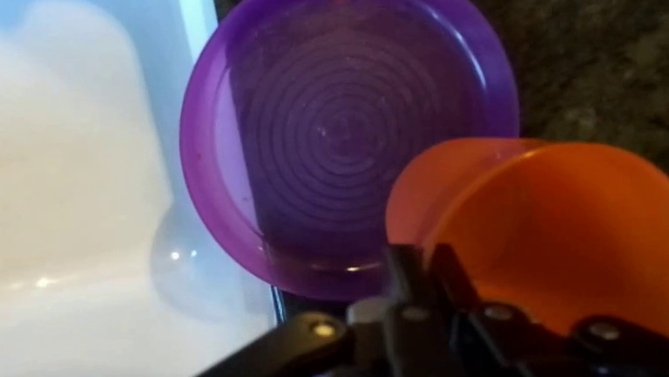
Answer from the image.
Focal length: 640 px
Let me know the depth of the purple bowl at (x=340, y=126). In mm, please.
367

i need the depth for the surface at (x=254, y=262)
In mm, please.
364

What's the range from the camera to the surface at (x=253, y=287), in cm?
40.8

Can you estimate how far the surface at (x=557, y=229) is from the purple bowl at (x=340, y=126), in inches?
6.7

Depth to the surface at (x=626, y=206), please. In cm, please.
19.8

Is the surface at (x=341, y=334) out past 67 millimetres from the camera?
Yes

